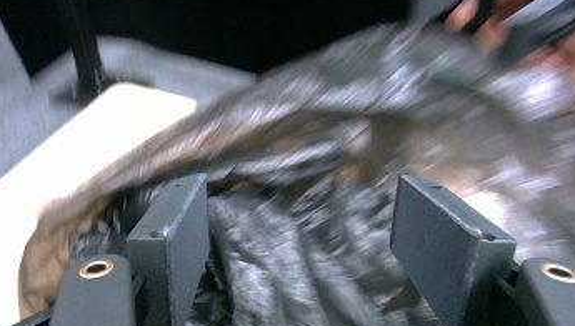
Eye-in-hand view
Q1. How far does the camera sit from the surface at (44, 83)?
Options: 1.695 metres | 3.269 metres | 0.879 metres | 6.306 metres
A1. 1.695 metres

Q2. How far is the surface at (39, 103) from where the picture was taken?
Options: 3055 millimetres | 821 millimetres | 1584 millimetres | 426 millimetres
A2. 1584 millimetres

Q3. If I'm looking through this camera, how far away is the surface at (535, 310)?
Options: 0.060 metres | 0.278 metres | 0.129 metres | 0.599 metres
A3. 0.060 metres

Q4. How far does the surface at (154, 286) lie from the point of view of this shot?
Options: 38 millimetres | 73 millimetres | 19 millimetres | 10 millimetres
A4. 73 millimetres

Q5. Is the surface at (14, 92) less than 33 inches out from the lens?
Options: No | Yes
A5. No

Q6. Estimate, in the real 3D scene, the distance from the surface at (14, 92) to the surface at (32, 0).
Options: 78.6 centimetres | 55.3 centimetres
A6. 55.3 centimetres

